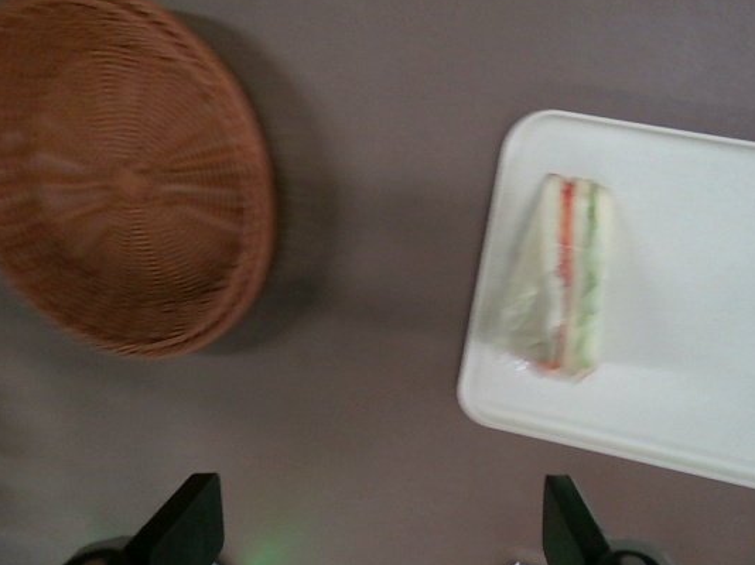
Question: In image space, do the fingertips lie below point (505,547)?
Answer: No.

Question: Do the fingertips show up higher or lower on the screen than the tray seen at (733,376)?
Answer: The fingertips are lower in the photo.

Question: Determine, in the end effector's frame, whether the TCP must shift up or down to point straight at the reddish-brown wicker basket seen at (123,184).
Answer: For pointing at the reddish-brown wicker basket seen at (123,184), the required vertical shift in the gripper's frame is up.

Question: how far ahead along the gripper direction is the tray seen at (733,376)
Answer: Looking down the gripper's axis, the fingertips are behind the tray seen at (733,376) by 26.4 centimeters.

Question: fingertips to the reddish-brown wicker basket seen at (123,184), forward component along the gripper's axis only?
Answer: The reddish-brown wicker basket lies ahead of the gripper tips, along the gripper axis, by 33.8 centimeters.

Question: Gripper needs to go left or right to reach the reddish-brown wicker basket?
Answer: With the gripper as reference, the reddish-brown wicker basket sits to the left.

